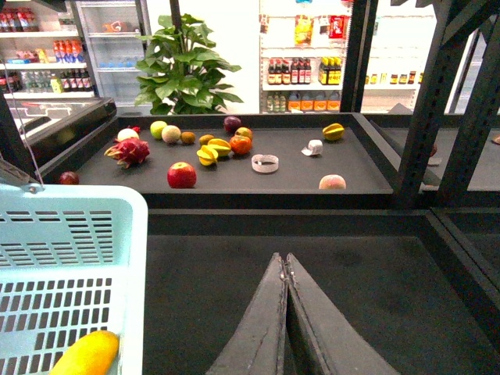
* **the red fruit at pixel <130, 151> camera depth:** 113.7cm
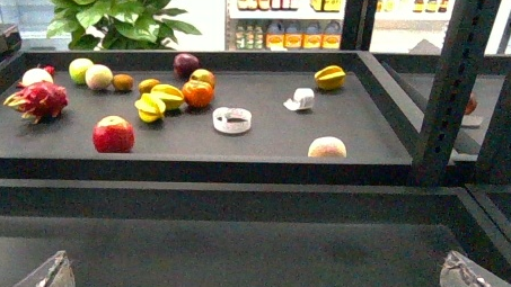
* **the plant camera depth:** 214.9cm
